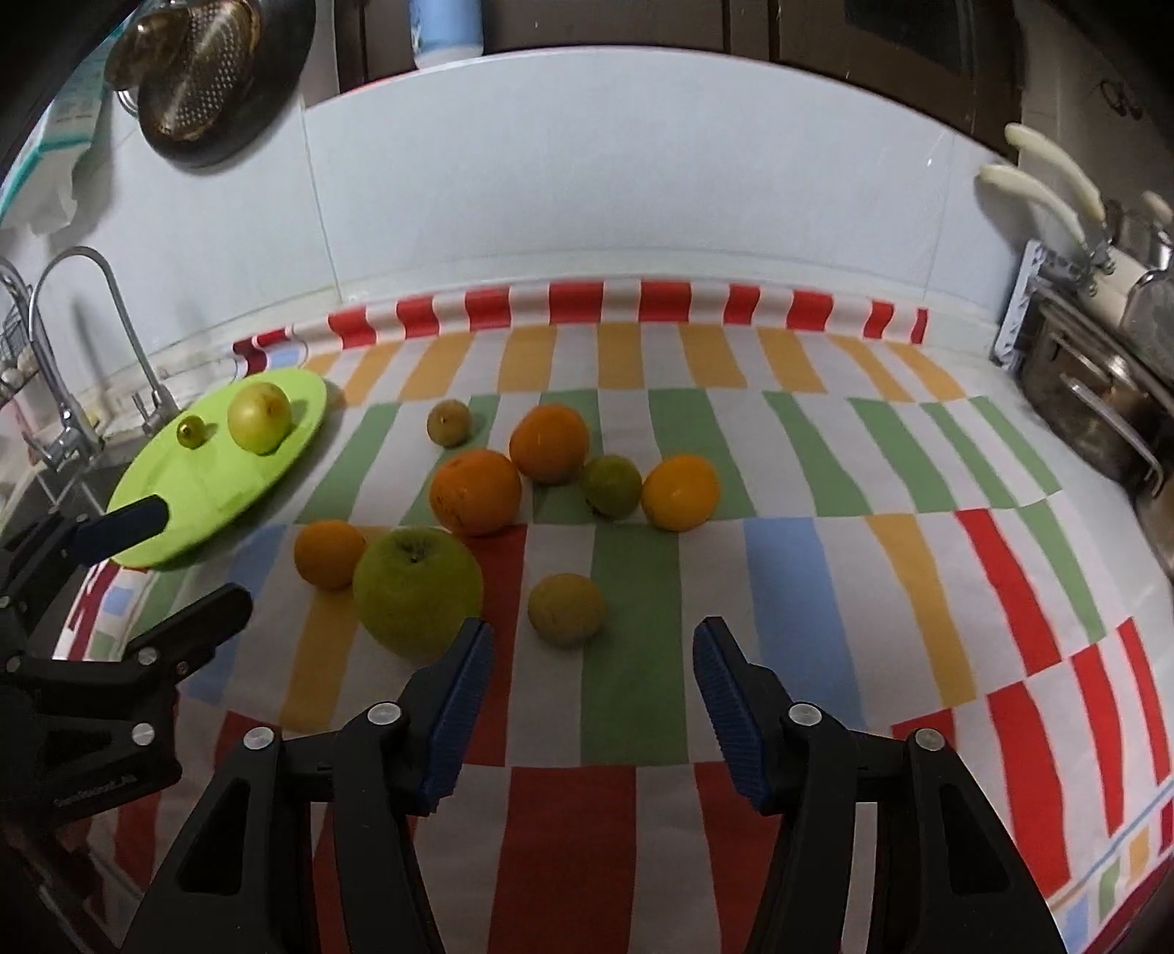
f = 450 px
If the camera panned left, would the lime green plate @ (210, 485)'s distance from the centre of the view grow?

no

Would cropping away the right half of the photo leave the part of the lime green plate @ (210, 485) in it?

yes

